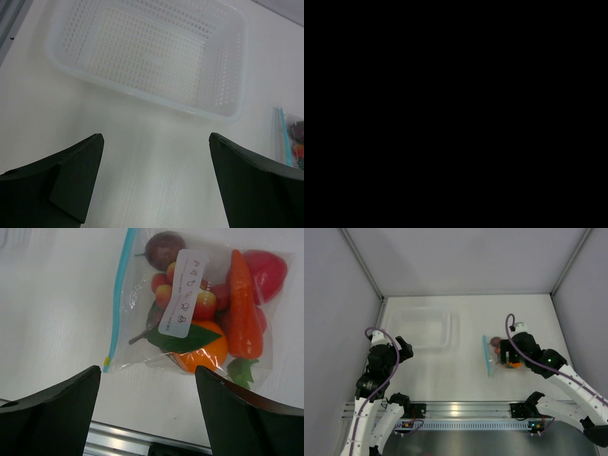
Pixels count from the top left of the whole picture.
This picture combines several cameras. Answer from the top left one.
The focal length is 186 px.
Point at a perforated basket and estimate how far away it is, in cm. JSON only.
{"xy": [228, 71], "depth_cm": 38.9}
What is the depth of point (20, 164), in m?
0.311
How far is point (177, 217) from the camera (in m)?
0.368
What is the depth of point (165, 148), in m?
0.390
